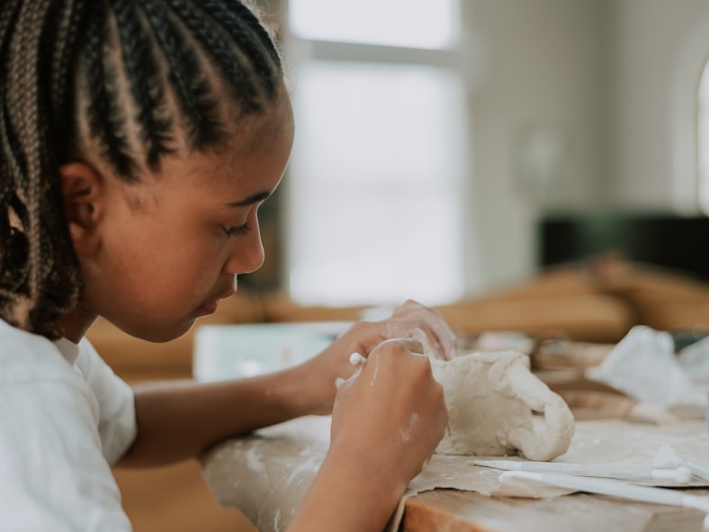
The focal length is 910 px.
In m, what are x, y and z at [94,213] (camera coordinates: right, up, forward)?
(-0.20, 0.04, 0.68)

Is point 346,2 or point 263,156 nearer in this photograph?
point 263,156

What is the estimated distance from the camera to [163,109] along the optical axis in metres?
0.66

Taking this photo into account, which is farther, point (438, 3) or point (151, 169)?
point (438, 3)

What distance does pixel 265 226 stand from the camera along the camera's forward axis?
6.22 m

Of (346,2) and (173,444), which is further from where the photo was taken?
(346,2)

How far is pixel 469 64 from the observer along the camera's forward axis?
6.84m

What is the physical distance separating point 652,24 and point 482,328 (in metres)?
5.14

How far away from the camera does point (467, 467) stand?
67 cm

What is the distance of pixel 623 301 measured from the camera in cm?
319

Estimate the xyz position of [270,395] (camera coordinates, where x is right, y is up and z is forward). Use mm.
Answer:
(-87, -134, 936)

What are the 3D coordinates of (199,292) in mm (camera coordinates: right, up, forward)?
(-125, -21, 730)

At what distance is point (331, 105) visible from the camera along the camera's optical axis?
6.46 m

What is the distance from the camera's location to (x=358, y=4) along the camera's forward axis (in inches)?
258

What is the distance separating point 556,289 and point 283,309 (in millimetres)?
1006

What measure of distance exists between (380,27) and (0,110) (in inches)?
244

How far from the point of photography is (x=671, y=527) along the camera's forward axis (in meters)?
0.49

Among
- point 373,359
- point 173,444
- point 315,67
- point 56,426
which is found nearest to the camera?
point 56,426

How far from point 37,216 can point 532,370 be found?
28.2 inches

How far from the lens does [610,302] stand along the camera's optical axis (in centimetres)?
307

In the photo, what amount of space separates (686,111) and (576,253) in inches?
55.4

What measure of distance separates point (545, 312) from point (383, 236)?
12.6 feet

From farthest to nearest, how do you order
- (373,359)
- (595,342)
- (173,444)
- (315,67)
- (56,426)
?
(315,67)
(595,342)
(173,444)
(373,359)
(56,426)
